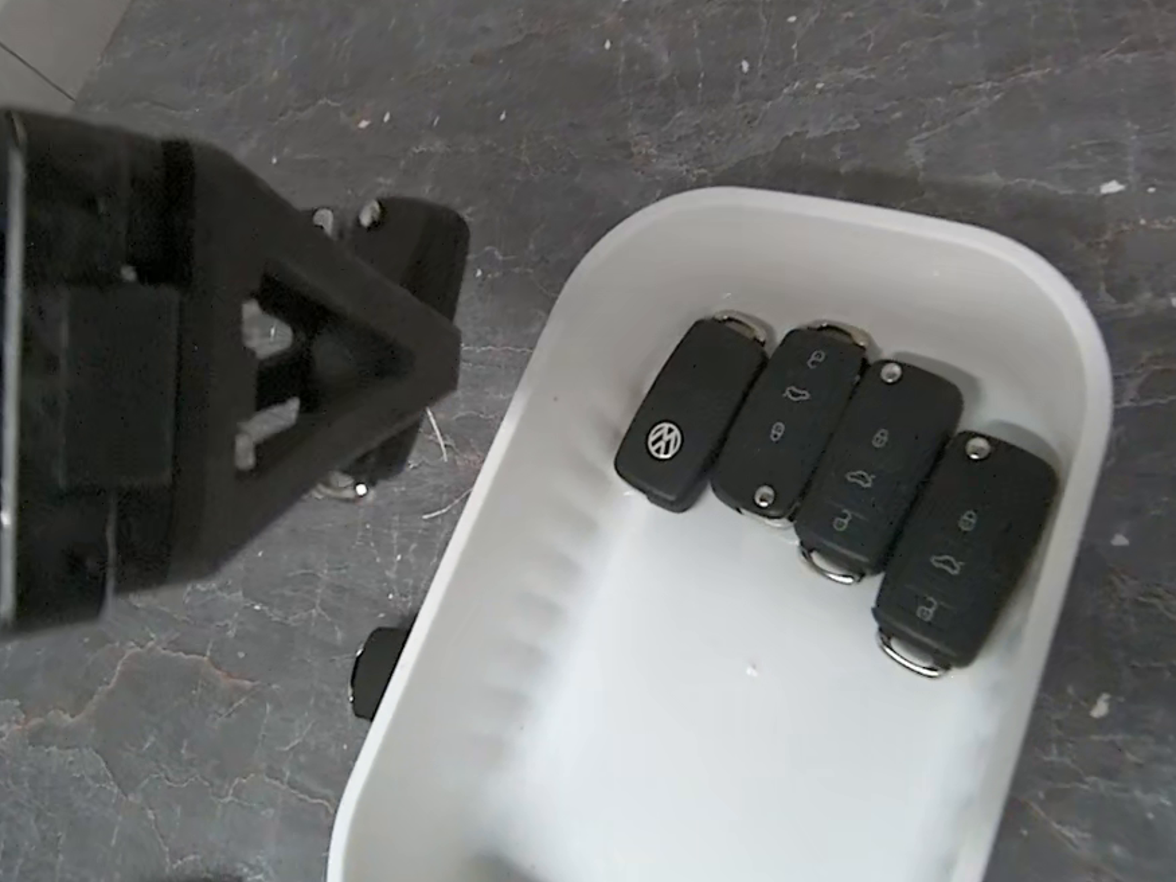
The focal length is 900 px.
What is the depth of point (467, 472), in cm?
36.5
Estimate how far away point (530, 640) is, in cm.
30.4
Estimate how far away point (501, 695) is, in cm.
29.8
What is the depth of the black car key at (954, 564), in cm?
25.2
